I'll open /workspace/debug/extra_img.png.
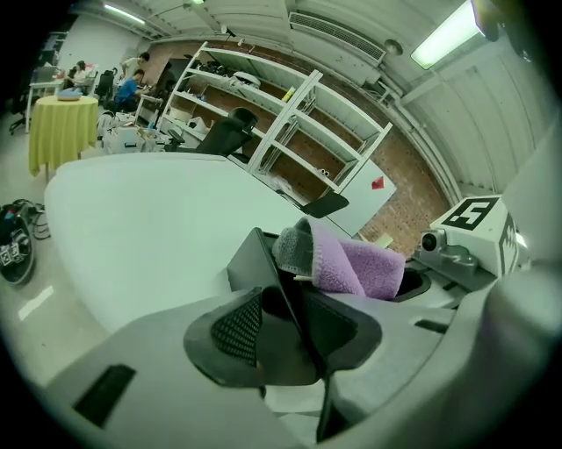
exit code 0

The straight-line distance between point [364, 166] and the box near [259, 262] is 1.670 meters.
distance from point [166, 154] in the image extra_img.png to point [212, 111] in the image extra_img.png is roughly 2.580 meters
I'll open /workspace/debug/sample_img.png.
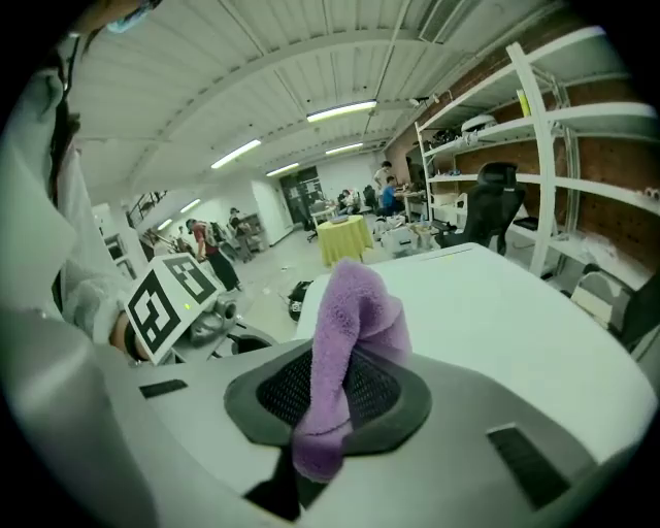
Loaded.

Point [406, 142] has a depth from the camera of 3.481 meters.
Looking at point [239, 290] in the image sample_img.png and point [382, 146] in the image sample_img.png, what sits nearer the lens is point [239, 290] in the image sample_img.png.
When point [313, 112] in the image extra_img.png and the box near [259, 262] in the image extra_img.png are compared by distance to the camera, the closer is the box near [259, 262] in the image extra_img.png.
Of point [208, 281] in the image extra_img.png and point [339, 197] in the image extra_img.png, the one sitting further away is point [339, 197] in the image extra_img.png.
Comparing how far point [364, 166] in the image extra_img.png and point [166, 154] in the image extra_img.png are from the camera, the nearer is point [166, 154] in the image extra_img.png.
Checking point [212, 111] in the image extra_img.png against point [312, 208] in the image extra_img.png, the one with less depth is point [312, 208] in the image extra_img.png.
